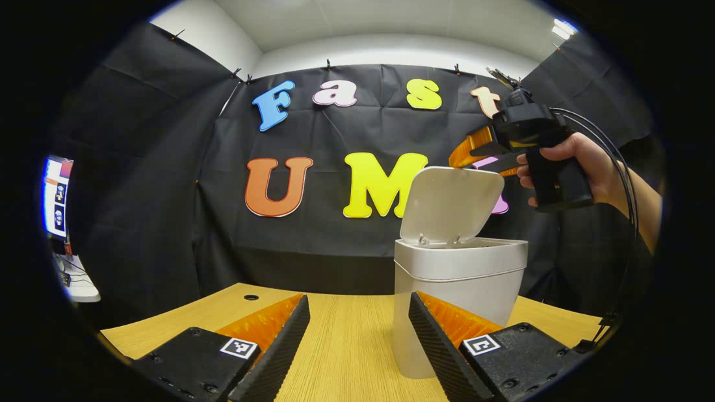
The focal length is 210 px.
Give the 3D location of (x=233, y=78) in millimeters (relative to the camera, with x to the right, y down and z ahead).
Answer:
(-754, -862, 879)

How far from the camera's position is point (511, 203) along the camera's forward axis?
2.437 ft

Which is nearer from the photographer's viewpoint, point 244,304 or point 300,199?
point 244,304

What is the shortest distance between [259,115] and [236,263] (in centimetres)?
80.7

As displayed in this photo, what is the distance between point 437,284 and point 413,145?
0.740m

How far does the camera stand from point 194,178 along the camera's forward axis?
28.25 inches

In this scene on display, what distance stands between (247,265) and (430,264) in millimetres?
767

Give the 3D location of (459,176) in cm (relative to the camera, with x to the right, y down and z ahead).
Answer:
(14.8, -4.1, 27.7)

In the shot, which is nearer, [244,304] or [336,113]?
[244,304]

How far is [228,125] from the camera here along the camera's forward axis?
843 mm

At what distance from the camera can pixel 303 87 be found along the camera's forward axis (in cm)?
91.7

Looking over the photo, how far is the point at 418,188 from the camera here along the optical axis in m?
0.291

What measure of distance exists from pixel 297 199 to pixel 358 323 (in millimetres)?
551

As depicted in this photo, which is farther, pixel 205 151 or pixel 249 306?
pixel 205 151

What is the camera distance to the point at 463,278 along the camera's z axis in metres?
0.206

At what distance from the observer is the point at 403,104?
87.4 centimetres

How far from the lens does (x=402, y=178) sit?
31.39 inches

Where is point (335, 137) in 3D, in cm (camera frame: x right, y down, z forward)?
(-9.6, -30.9, 84.4)

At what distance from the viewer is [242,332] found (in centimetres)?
7.6

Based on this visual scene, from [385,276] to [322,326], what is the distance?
0.346m

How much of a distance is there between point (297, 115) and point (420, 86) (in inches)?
25.43
